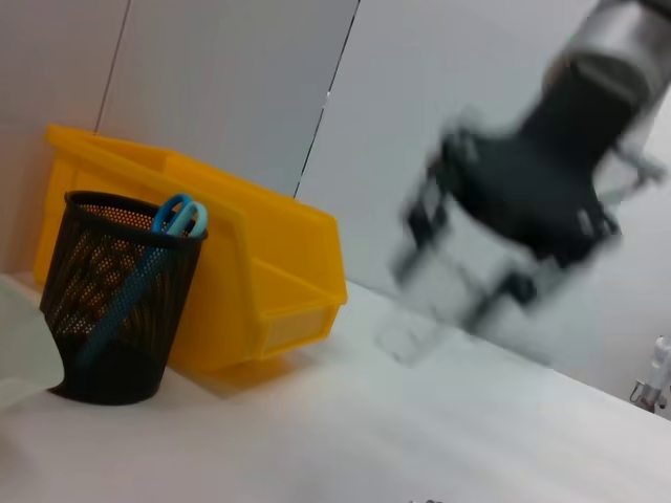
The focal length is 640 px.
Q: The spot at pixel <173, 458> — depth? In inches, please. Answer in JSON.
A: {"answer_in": 13.2}
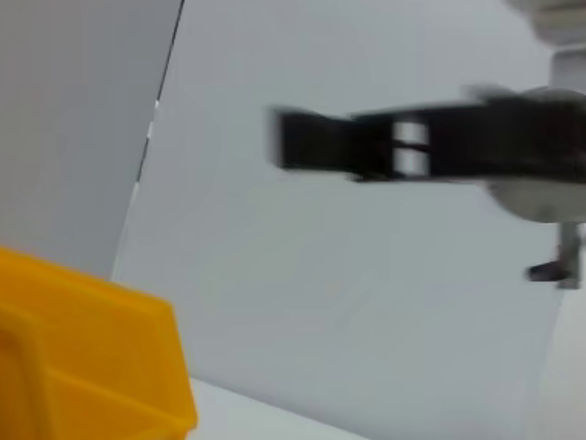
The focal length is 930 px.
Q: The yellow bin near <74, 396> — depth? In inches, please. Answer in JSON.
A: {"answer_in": 20.6}
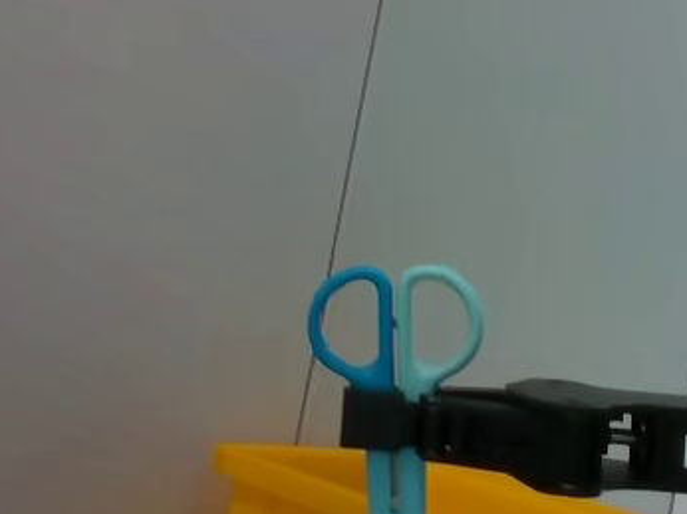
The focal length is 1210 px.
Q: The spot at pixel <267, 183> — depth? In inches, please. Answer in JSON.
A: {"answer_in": 20.5}
